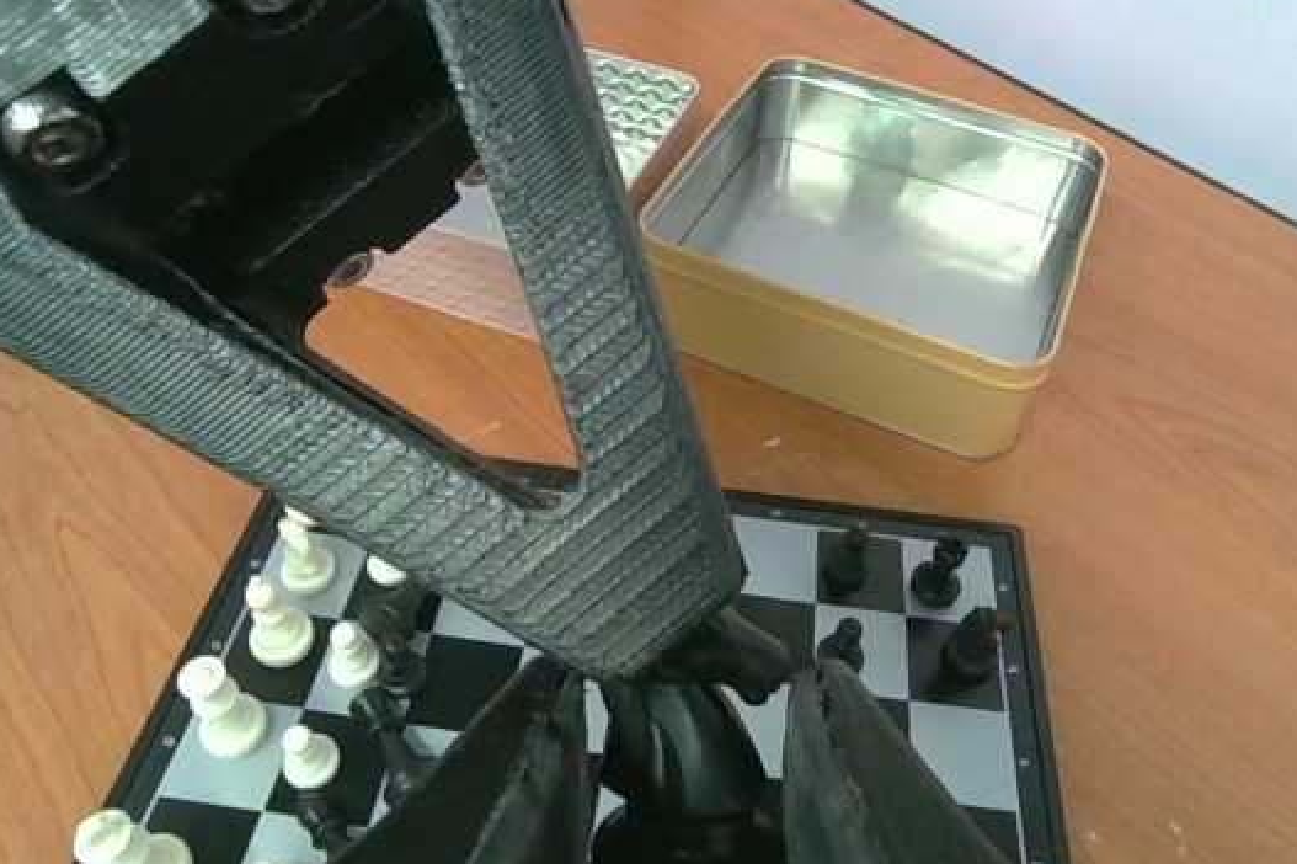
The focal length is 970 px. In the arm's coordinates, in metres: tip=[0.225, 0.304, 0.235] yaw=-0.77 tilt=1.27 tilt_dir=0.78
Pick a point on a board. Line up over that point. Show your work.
Board: at (985, 737)
Where the gripper would land: (695, 697)
Gap right in the picture: about 0.107 m
Gap up in the picture: about 0.091 m, ignoring height (the point only appears below the landing spot because of the viewpoint)
Picture right, in the arm's axes = (cos(yaw), sin(yaw)) = (cos(-0.77), sin(-0.77)) = (0.718, -0.696)
Picture up, in the arm's axes = (-sin(yaw), cos(yaw)) = (0.696, 0.718)
Move = gap right * picture right + gap up * picture up = 0.107 * (0.718, -0.696) + 0.091 * (0.696, 0.718) = (0.140, -0.009) m
Target = tip + move = (0.225, 0.304) + (0.140, -0.009) = (0.365, 0.295) m
Distance to move = sqrt(0.140^2 + (-0.009)^2) = 0.140 m
Lined up to begin with (within 0.02 m)? 0.140 >= 0.02, so no
